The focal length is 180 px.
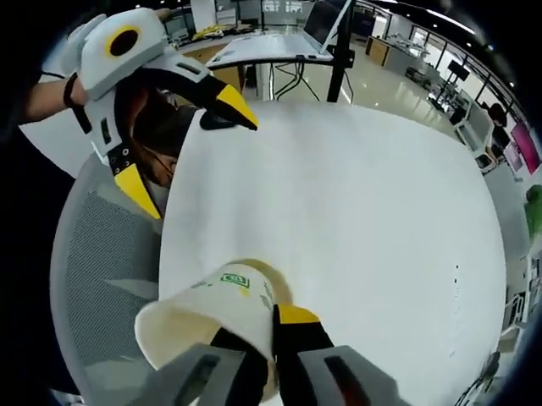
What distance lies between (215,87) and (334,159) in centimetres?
26.4

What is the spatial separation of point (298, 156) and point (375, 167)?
0.166 m

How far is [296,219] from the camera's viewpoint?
0.895 feet

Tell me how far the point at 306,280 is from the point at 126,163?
251 millimetres

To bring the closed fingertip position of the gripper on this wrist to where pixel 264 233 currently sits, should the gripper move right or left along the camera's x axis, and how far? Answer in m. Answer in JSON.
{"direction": "left", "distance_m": 0.022}

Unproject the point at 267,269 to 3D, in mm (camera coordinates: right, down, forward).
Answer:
(-7, 74, 245)

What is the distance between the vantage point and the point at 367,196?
28.8 cm

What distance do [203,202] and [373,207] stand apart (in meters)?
0.296

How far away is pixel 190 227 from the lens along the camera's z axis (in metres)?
0.269

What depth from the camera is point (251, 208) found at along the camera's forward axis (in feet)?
0.919

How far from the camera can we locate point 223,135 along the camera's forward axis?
0.346 metres

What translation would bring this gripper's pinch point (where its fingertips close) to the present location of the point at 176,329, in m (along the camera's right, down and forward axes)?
(-0.068, 0.012, -0.048)

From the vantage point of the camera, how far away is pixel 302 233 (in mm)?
265

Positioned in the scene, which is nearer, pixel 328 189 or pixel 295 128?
pixel 328 189

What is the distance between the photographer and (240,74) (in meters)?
1.341

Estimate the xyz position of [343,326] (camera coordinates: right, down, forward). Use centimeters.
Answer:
(10.5, 16.0, 21.1)

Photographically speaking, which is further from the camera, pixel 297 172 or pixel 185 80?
pixel 297 172

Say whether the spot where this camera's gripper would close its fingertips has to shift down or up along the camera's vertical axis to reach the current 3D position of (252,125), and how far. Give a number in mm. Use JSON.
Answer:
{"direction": "up", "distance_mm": 143}

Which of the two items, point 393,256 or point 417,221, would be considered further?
point 417,221

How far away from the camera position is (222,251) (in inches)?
10.03

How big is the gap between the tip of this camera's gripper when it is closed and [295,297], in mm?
119

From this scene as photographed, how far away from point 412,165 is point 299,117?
304mm

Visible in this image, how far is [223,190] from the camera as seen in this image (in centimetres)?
29.3

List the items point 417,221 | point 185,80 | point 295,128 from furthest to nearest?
point 295,128
point 417,221
point 185,80

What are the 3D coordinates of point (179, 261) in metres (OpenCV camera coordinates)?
(-0.147, 0.070, 0.248)

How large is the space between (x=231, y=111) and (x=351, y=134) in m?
0.321

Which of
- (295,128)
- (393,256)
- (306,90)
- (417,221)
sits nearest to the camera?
(393,256)
